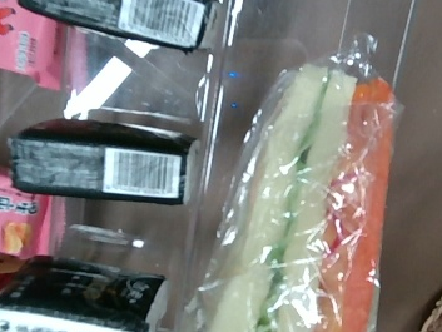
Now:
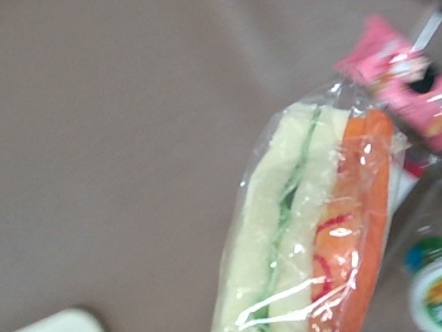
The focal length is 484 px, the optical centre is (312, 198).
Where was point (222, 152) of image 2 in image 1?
out of view
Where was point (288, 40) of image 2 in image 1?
out of view
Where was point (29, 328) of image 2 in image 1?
out of view
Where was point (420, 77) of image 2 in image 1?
out of view
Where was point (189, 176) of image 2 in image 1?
out of view
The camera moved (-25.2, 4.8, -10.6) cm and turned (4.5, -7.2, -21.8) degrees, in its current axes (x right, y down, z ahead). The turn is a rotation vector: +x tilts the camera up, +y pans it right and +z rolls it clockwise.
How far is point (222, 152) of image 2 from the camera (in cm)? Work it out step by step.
Match in image 1: out of view, so can't triangulate
Depth by eye ≈ 50.8 cm
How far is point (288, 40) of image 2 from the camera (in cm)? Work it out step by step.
Match in image 1: out of view, so can't triangulate
Depth by eye ≈ 47.8 cm
